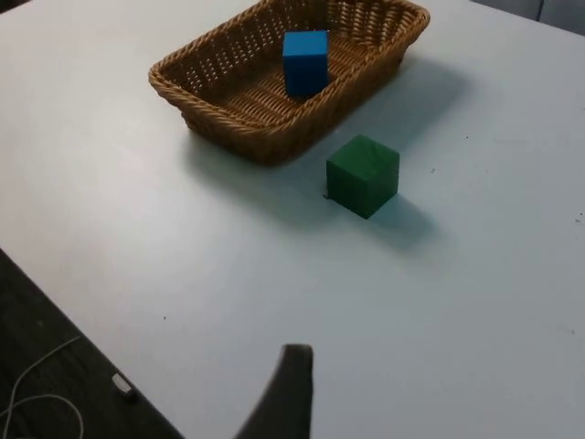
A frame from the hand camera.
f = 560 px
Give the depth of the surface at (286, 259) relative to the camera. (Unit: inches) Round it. 20 inches
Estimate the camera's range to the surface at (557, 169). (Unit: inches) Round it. 22 inches
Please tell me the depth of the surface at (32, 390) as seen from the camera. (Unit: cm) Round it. 133 centimeters
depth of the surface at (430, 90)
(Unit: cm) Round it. 66 centimeters
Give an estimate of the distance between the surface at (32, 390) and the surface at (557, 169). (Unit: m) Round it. 1.24 meters
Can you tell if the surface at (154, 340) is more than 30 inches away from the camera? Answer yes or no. No
